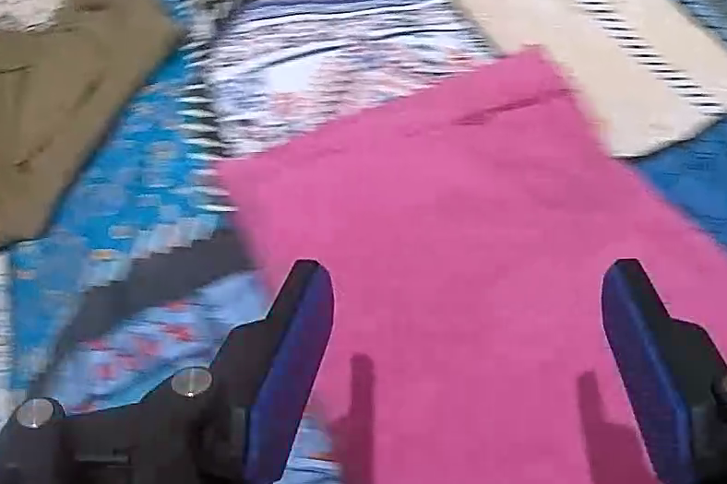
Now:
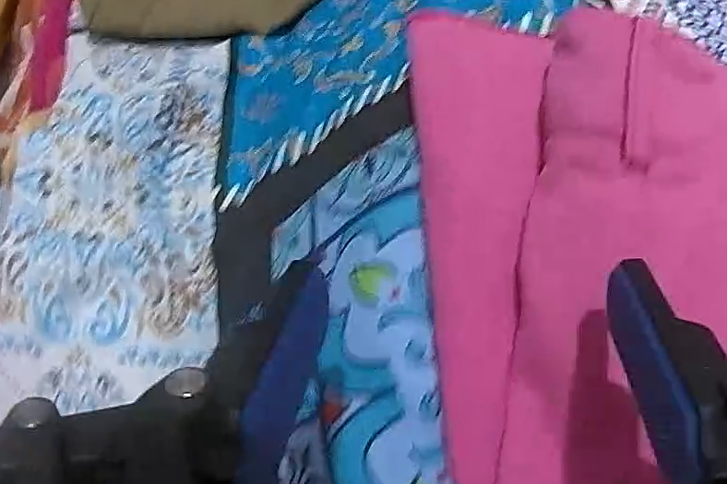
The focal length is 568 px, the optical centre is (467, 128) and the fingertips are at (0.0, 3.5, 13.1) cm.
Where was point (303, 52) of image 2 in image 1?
[53, 257]
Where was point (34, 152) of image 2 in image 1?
out of view
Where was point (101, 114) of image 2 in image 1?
out of view
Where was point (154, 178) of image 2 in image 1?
out of view
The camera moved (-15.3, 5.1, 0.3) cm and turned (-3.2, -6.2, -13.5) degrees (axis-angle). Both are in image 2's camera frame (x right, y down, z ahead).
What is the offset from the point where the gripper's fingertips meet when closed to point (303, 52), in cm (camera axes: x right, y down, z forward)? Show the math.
Match in image 1: (53, 257)
Lens distortion: too large to triangulate
Estimated depth ≈ 31.3 cm
Right of the camera ≈ -9.3 cm
Down from the camera ≈ -4.4 cm
Offset = (right, down, depth) - fingertips = (-9.3, -4.4, 31.3) - (0.0, 3.5, 13.1) = (-9.3, -7.9, 18.2) cm
Between the fingers? no
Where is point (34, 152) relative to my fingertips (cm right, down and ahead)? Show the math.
Match in image 1: out of view, so can't triangulate
Estimated depth ≈ 22.4 cm
Right of the camera ≈ -21.8 cm
Down from the camera ≈ 1.2 cm
Offset = (right, down, depth) - fingertips = (-21.8, 1.2, 22.4) - (0.0, 3.5, 13.1) = (-21.8, -2.3, 9.3) cm
Between the fingers? no
